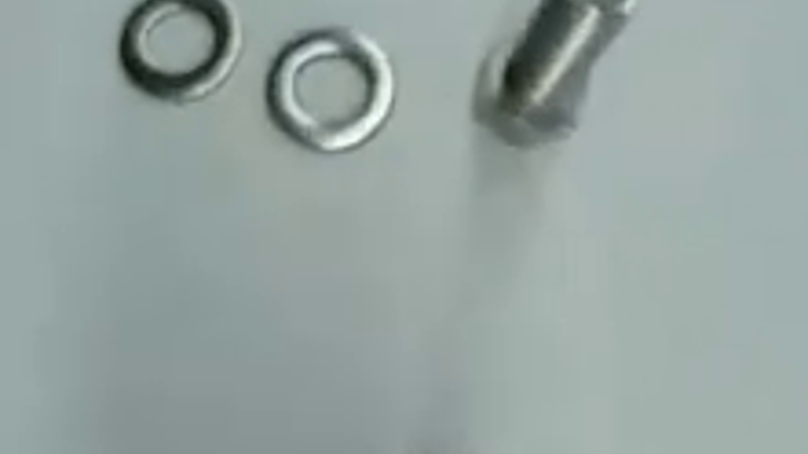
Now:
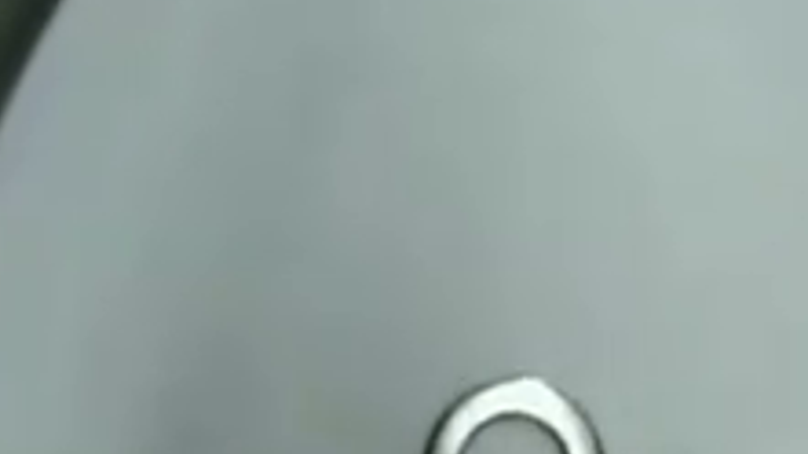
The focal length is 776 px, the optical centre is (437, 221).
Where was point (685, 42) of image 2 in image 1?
out of view
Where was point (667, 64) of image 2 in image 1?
out of view
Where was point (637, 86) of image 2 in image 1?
out of view
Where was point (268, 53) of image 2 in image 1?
out of view
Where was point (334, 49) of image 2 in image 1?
out of view
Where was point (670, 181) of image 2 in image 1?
out of view
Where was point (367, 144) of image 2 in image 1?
out of view
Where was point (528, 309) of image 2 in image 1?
out of view
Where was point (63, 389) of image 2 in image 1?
out of view
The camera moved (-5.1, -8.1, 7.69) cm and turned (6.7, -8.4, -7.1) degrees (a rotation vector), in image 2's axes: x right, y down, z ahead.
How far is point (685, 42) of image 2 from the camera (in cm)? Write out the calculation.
Same point in image 1: out of view, so can't triangulate
Depth by eye ≈ 18.0 cm
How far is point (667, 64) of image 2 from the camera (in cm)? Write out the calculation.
Same point in image 1: out of view, so can't triangulate
Depth by eye ≈ 17.8 cm
